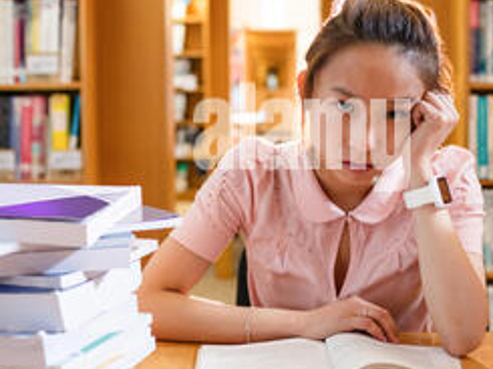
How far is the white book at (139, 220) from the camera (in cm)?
94.2
